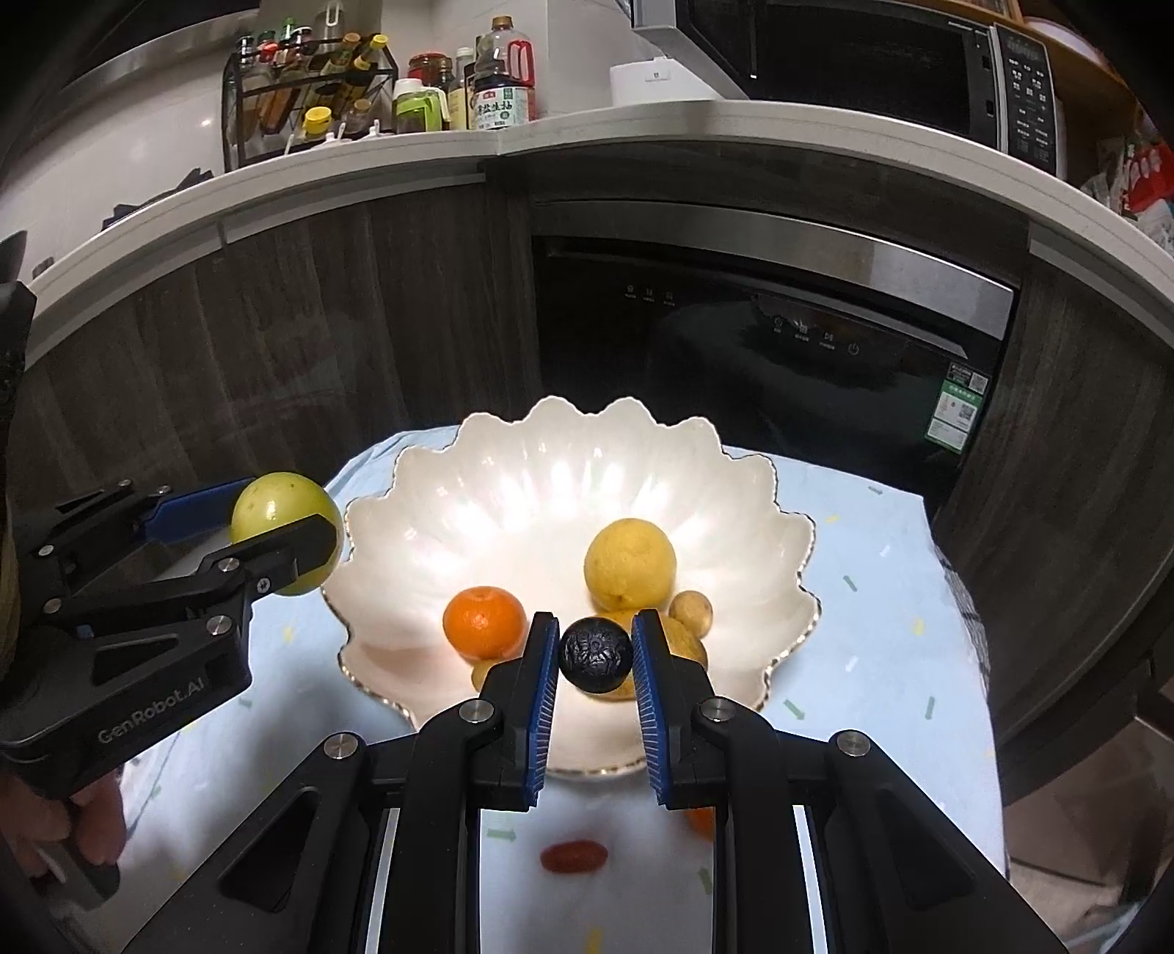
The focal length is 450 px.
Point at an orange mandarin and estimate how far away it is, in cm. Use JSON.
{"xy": [485, 621], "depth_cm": 22.8}
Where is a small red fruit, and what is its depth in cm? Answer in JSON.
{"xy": [574, 857], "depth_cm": 15.8}
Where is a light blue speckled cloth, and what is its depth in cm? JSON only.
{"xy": [881, 624], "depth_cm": 25.2}
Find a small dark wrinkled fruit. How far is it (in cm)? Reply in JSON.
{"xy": [596, 655], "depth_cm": 11.1}
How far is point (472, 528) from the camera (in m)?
0.323
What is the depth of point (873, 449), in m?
0.406
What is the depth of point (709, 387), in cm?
51.3
